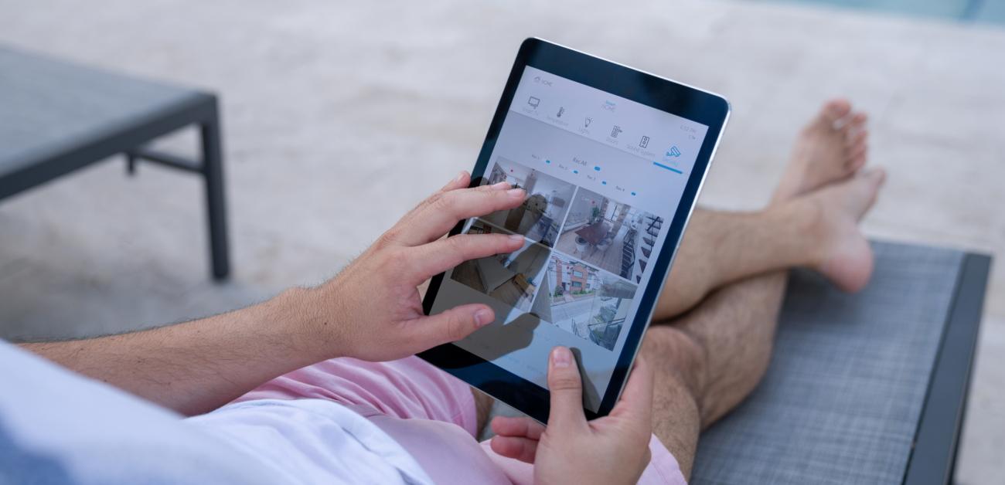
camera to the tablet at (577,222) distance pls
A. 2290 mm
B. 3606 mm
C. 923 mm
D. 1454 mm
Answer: C
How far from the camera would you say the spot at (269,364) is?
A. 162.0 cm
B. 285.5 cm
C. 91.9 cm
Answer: C
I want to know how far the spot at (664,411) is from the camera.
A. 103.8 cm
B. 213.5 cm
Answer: A
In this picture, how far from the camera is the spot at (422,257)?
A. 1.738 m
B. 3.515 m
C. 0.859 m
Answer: C
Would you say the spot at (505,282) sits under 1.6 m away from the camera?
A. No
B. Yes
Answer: B
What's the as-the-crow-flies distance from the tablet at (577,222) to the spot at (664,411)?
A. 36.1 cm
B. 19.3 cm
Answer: B
